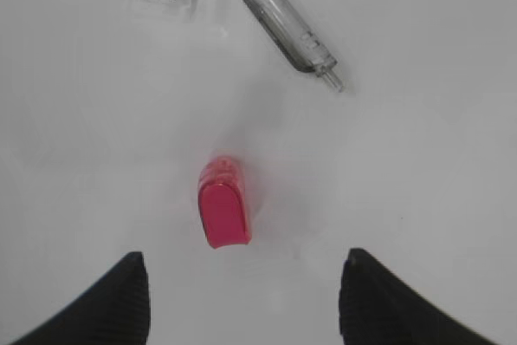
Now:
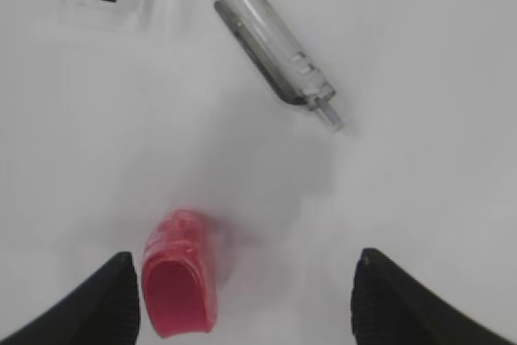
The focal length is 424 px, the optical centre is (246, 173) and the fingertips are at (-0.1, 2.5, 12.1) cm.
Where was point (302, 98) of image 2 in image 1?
[311, 67]
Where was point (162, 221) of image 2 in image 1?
[208, 164]
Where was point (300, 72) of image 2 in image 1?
[309, 47]
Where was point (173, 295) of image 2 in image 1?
[221, 213]
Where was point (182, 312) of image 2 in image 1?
[228, 227]
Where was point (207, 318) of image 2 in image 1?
[246, 232]
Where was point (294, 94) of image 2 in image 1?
[305, 64]
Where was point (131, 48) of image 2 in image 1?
[182, 33]
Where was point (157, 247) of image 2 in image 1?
[208, 178]
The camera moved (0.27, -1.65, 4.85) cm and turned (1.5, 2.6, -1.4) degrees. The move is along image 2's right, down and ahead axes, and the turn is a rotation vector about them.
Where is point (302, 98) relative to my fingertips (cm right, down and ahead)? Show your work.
Match in image 1: (311, 67)
Lens distortion: small
With the camera's turn undone = (311, 67) rotated by (-1.5, -2.6, 1.4) degrees = (293, 81)
Disparity in y = 81 − 98 = -17 px
Pixels from centre = 81 − 173 = -92 px
Depth = (focal length × move down − pixels from centre × move ahead) / disparity = (424 × (-1.65) − (-92) × 4.85) / (-17) = (-699.6 − (-446.2)) / (-17) = -253.4 / (-17) = 14.9 cm
Right of the camera = (x − centre x) × depth / focal length = (302 − 246) × 14.9 / 424 = 2.0 cm
Down from the camera = (y − centre y) × depth / focal length = (98 − 173) × 14.9 / 424 = -2.6 cm
From the fingertips = (right, down, depth) − fingertips = (2.0, -2.6, 14.9) − (-0.1, 2.5, 12.1) = (2.1, -5.1, 2.8) cm
Is that point where the fingertips would close? no
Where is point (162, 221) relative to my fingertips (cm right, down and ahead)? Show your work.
Match in image 1: (208, 164)
Lens distortion: small
With the camera's turn undone = (208, 164) rotated by (-1.5, -2.6, 1.4) degrees = (189, 174)
Disparity in y = 174 − 221 = -47 px
Pixels from centre = 174 − 173 = 1 px
Depth = (focal length × move down − pixels from centre × move ahead) / disparity = (424 × (-1.65) − 1 × 4.85) / (-47) = (-699.6 − 4.85) / (-47) = -704.45 / (-47) = 15.0 cm
Right of the camera = (x − centre x) × depth / focal length = (162 − 246) × 15.0 / 424 = -3.0 cm
Down from the camera = (y − centre y) × depth / focal length = (221 − 173) × 15.0 / 424 = 1.7 cm
From the fingertips = (right, down, depth) − fingertips = (-3.0, 1.7, 15.0) − (-0.1, 2.5, 12.1) = (-2.9, -0.8, 2.9) cm
Is that point where the fingertips would close? no
